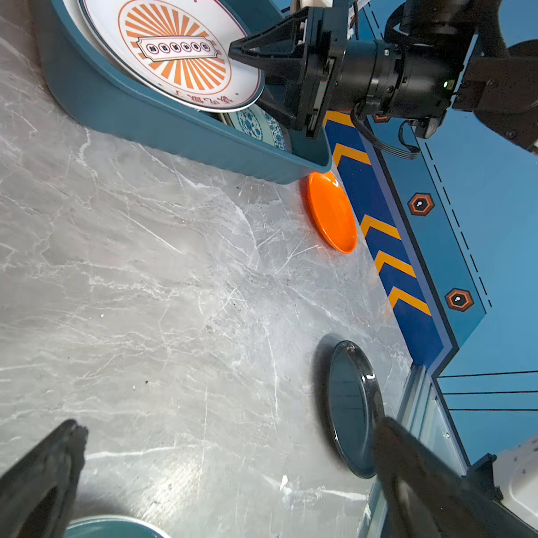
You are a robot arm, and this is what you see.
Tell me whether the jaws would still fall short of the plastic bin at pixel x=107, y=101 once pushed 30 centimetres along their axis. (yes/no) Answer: No
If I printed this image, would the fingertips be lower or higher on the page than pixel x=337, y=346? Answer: The fingertips are lower in the image.
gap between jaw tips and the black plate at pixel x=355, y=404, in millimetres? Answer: The black plate at pixel x=355, y=404 lies roughly 379 millimetres from the fingertips.
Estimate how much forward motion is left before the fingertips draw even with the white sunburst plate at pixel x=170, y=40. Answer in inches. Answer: Only counting the approach direction, the white sunburst plate at pixel x=170, y=40 is forward of the fingertip plane by 11.3 inches.
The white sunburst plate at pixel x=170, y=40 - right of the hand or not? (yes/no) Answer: No
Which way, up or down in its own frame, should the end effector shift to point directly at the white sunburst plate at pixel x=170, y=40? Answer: For pointing at the white sunburst plate at pixel x=170, y=40, the required vertical shift in the gripper's frame is up.
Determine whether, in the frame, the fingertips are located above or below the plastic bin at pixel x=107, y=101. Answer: In the frame, the fingertips are below the plastic bin at pixel x=107, y=101.
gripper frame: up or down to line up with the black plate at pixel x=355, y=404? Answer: For pointing at the black plate at pixel x=355, y=404, the required vertical shift in the gripper's frame is down.
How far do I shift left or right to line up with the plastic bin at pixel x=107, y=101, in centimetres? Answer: To line the gripper up with the plastic bin at pixel x=107, y=101, it needs to move 8.0 centimetres to the left.
